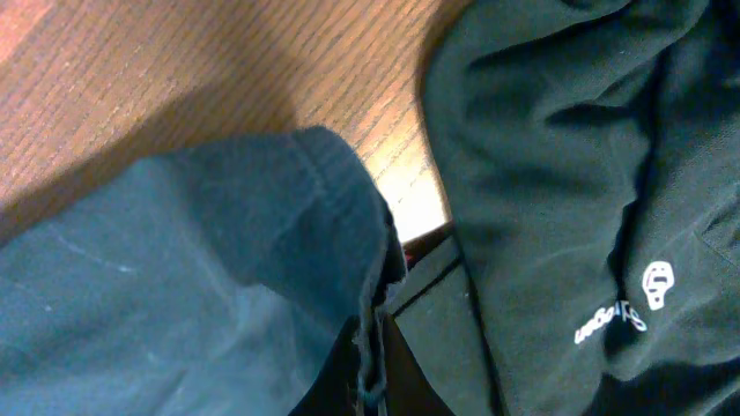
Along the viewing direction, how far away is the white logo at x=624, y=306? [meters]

0.196

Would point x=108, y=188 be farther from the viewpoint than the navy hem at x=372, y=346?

yes

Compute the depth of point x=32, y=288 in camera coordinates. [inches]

7.0

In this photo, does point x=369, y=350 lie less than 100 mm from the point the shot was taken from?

yes

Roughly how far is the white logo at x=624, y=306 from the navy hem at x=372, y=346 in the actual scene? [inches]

7.1

